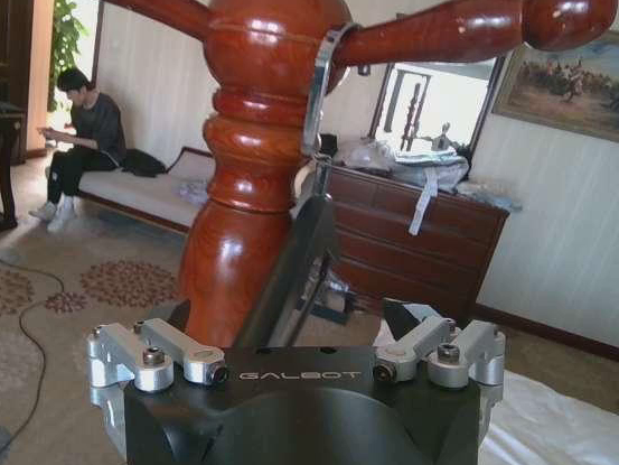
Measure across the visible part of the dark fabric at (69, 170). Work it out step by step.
Real span: about 42.8 cm
Endpoints: (48, 184), (98, 151)
Apparent span = sqrt((98 - 48)^2 + (184 - 151)^2) = 60 px
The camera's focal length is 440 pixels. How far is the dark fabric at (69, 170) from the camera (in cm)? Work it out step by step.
Depth = focal length * real span / apparent span = 440 * 42.8 / 60 = 313.9 cm
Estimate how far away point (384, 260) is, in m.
2.873
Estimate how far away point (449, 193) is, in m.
2.696
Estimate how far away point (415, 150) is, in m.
3.088
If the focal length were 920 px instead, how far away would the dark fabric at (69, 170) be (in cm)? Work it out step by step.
Depth = focal length * real span / apparent span = 920 * 42.8 / 60 = 656.3 cm
